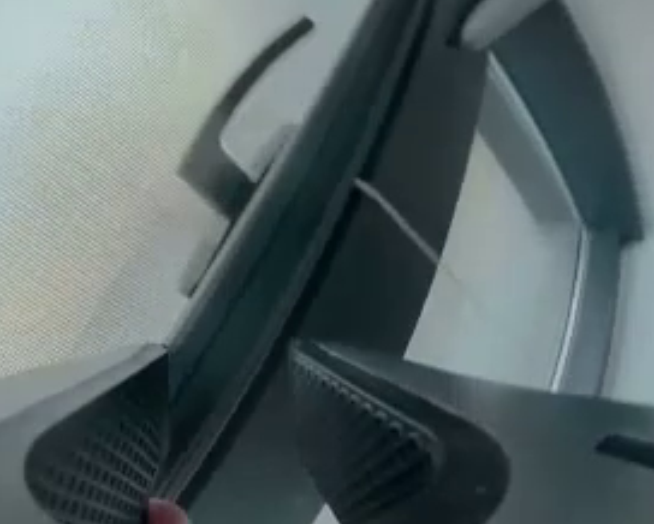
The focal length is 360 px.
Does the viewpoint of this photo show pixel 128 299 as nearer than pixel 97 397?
No

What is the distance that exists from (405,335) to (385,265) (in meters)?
0.050

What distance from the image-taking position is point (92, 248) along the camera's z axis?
15.6 cm

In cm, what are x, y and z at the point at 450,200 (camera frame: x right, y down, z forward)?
(8.6, -4.0, 25.3)

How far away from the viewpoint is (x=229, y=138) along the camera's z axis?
0.672ft

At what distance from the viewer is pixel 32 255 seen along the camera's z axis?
0.449ft

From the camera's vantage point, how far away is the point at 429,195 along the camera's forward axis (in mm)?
232

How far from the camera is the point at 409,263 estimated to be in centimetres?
22.1

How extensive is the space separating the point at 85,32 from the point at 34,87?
1.65 inches

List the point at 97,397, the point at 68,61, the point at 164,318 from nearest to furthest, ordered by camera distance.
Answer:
the point at 97,397
the point at 68,61
the point at 164,318

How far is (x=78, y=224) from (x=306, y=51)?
202 mm

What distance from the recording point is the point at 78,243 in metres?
0.151

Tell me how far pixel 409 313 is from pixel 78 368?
0.605 ft

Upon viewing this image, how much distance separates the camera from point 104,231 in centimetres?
15.9

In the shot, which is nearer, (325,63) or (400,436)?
(400,436)

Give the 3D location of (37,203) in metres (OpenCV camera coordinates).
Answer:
(-0.135, -0.022, 0.134)

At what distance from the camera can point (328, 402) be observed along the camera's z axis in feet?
0.370

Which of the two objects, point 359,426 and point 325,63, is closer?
point 359,426

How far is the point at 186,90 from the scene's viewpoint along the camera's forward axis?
18.0cm

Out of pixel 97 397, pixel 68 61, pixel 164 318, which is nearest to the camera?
pixel 97 397

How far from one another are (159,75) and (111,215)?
0.084 meters

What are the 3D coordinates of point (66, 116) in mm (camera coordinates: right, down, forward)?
(-126, -68, 136)

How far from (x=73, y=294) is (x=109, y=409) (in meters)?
0.102
